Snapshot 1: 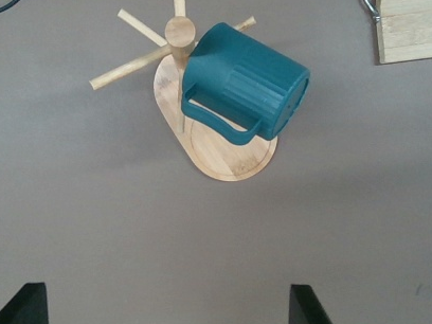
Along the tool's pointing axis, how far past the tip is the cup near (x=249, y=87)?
20.4 cm.
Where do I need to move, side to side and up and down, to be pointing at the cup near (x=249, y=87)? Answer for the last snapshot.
5.8 cm to the right, 10.3 cm up.
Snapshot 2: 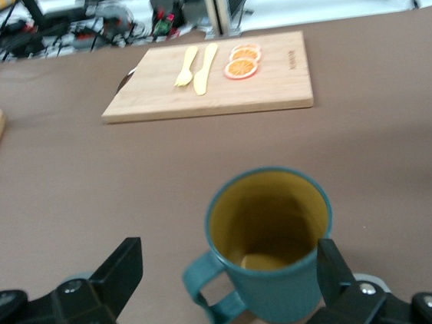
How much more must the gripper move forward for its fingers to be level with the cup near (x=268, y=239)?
10.5 cm.
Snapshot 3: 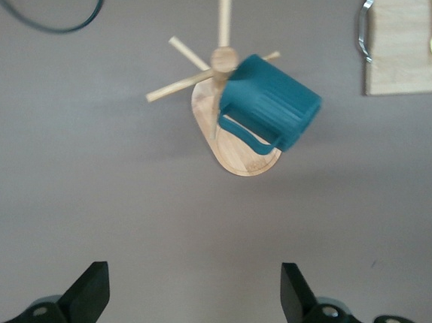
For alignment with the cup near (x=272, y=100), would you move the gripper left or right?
Right.
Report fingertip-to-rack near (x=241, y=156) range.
42.3 cm.
